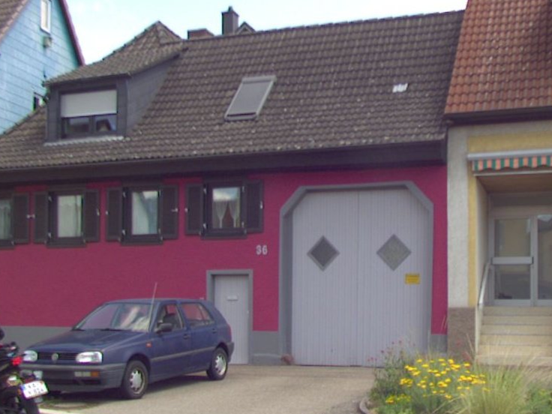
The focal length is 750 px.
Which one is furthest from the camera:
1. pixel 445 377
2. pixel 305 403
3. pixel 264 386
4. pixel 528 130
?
pixel 528 130

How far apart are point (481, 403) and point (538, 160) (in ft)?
26.3

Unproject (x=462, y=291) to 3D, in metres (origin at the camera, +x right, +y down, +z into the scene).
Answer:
(3.65, 1.59, 14.33)

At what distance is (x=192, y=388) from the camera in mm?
12213

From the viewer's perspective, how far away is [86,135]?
18749 millimetres

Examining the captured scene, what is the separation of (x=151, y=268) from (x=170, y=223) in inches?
42.5

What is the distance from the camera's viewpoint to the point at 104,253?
17.6 metres

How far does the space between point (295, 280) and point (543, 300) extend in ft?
17.7

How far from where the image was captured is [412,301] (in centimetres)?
1496

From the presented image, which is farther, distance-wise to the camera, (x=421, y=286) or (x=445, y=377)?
(x=421, y=286)

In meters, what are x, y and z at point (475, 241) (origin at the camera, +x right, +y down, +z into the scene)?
(3.91, 0.65, 14.37)

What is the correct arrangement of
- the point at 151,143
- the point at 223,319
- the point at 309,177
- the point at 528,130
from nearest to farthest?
the point at 223,319 → the point at 528,130 → the point at 309,177 → the point at 151,143

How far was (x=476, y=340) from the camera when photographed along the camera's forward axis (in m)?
14.0

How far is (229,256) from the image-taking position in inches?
646

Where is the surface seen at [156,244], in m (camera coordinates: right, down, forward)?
(-2.67, 0.85, 17.08)

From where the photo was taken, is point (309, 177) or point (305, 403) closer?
point (305, 403)

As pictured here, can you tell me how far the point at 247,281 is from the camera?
53.5 ft

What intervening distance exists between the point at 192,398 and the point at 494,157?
7.42m

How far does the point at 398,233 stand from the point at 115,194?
6.67 meters

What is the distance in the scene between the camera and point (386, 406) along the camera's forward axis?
9.08 meters

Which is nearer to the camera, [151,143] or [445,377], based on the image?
[445,377]

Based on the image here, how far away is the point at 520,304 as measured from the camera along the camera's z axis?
52.2 ft

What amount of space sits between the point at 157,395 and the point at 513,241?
10.3 m
